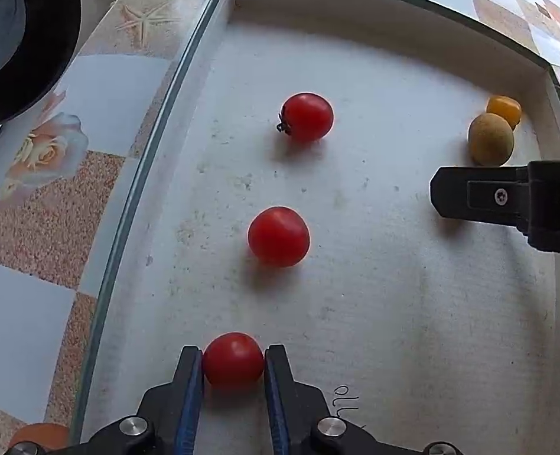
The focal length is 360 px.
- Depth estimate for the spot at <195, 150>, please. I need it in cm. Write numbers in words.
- Fifteen centimetres.
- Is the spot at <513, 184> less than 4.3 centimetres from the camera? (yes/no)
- No.
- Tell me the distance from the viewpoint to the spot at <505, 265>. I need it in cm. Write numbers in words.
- Fifteen centimetres.
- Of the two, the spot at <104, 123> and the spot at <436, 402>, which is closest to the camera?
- The spot at <436, 402>.
